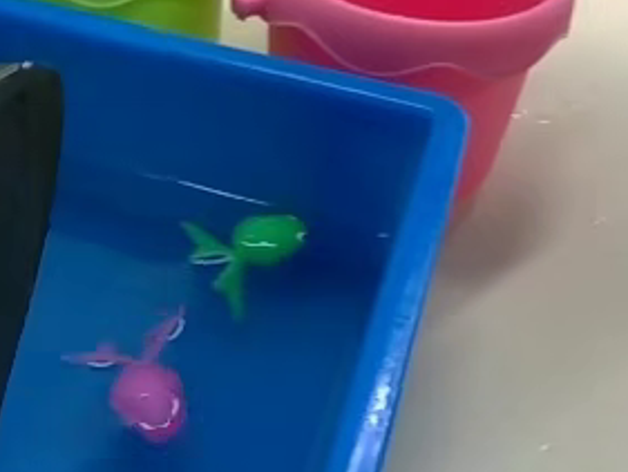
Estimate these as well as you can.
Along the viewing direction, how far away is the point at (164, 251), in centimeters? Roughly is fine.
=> 31 centimeters
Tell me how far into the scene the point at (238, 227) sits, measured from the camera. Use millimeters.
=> 304 millimeters
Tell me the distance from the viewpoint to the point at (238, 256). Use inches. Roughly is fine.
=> 12 inches
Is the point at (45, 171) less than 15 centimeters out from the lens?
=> Yes
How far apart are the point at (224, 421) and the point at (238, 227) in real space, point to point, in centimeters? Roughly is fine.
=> 7 centimeters
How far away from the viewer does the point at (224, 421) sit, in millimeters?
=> 259 millimeters
